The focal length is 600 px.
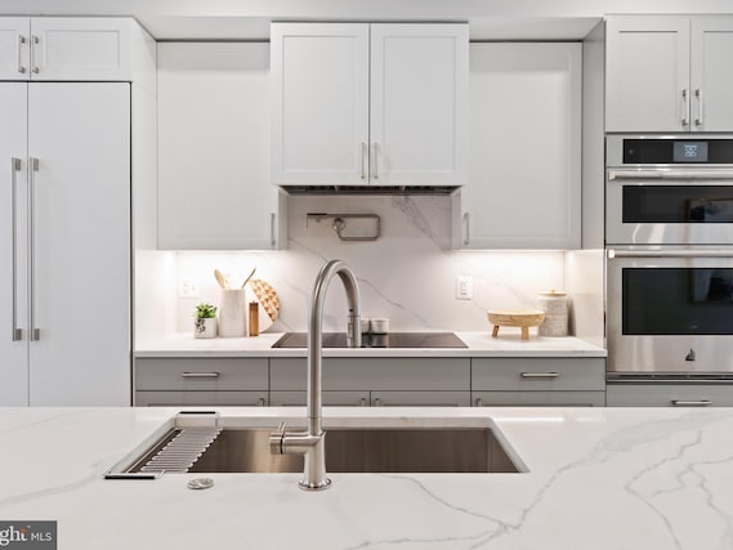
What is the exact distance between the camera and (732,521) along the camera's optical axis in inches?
33.4

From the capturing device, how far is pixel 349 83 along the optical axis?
2.69m

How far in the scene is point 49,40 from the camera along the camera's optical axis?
2.59 m

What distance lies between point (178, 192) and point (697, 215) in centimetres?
234

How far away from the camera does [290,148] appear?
2.70m

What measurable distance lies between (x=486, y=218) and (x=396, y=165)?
0.50 metres

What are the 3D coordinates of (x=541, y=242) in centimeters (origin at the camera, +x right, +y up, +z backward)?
(82, 15, -280)

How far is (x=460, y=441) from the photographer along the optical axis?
55.9 inches

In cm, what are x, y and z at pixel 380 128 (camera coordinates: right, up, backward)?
(6, 66, -269)

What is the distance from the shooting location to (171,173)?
2.84 m

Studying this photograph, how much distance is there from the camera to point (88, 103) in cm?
259

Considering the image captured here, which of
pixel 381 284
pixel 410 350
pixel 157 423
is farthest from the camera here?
pixel 381 284

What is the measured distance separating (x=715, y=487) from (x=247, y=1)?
254 cm

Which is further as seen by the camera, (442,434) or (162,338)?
(162,338)

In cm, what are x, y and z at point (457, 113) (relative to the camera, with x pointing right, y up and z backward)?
(41, 72, -268)

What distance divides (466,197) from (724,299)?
120 cm

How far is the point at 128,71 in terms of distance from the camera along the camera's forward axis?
259 cm

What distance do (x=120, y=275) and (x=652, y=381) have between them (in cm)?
234

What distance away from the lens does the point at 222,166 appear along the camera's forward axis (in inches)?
111

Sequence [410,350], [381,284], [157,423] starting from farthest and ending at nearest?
[381,284], [410,350], [157,423]

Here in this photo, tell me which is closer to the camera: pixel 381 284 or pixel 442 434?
pixel 442 434

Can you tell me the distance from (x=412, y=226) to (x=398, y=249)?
5.6 inches
